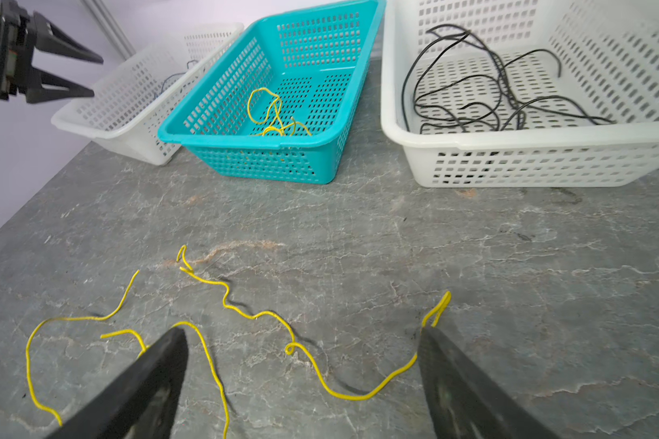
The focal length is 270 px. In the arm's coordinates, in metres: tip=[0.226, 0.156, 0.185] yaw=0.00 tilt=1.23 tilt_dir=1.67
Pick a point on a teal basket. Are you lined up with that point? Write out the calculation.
Teal basket: pixel (245, 139)
Where the gripper would land, going straight down: (359, 407)
Gap right in the picture ≈ -0.079 m
Gap up in the picture ≈ 0.216 m
Picture right, in the arm's axes = (cos(yaw), sin(yaw)) = (cos(0.00), sin(0.00)) = (1.000, 0.000)
Picture up, in the arm's axes = (-sin(yaw), cos(yaw)) = (0.000, 1.000)
Move = gap right × picture right + gap up × picture up = -0.079 × (1.000, 0.000) + 0.216 × (0.000, 1.000) = (-0.079, 0.216) m
Goal = tip + move = (0.226, 0.156) + (-0.079, 0.216) = (0.147, 0.372) m
Length of the move = √((-0.079)² + 0.216²) = 0.230 m
Lined up (within 0.02 m)? 0.230 ≥ 0.02, so no
